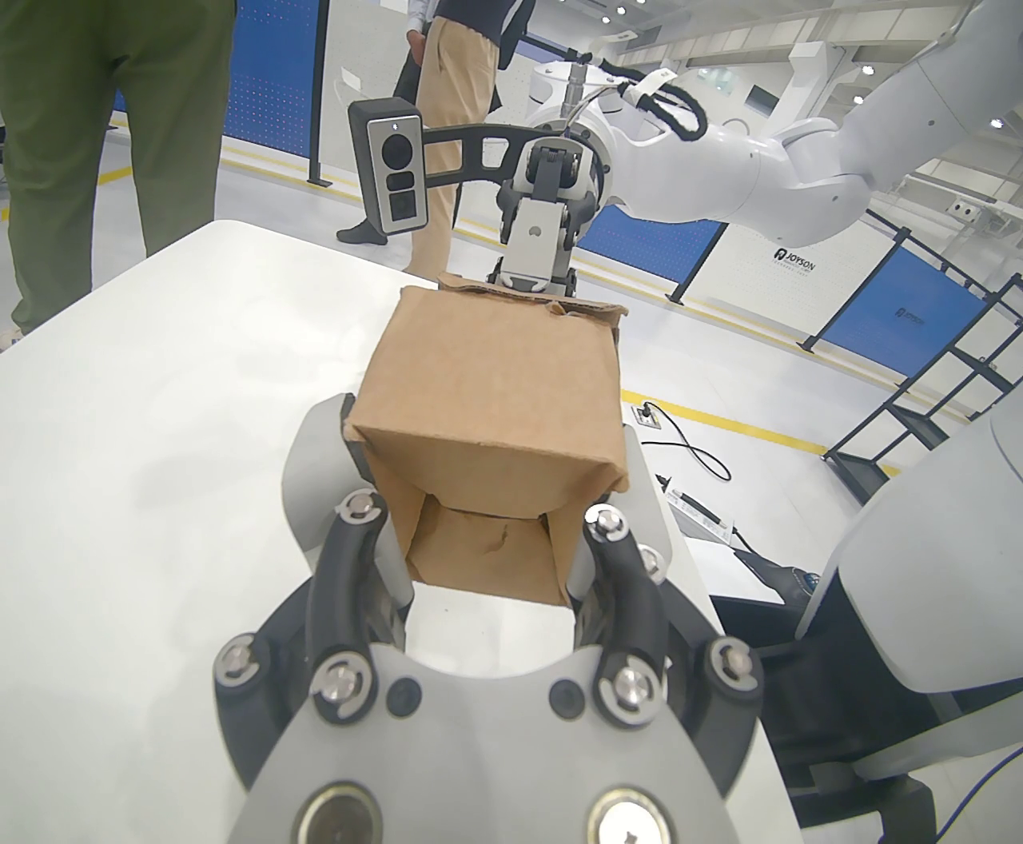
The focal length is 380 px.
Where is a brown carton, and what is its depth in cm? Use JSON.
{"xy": [484, 417], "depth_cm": 10.4}
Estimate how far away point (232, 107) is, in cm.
231.4
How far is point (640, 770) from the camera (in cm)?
4.9
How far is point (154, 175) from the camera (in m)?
0.709
